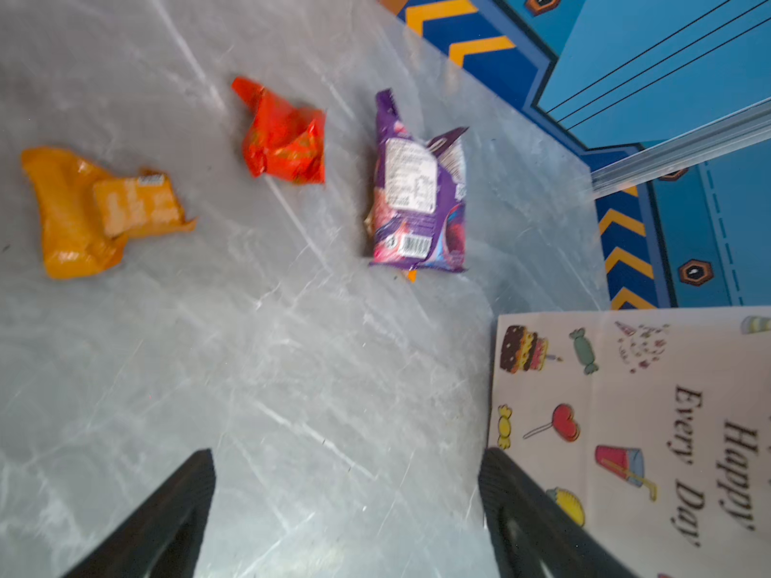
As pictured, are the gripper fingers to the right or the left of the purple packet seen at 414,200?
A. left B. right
A

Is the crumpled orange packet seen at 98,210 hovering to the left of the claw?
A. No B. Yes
B

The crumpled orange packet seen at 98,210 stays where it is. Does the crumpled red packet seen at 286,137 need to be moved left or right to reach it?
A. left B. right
A

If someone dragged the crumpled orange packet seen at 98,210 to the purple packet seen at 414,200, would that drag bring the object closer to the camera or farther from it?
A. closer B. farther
B

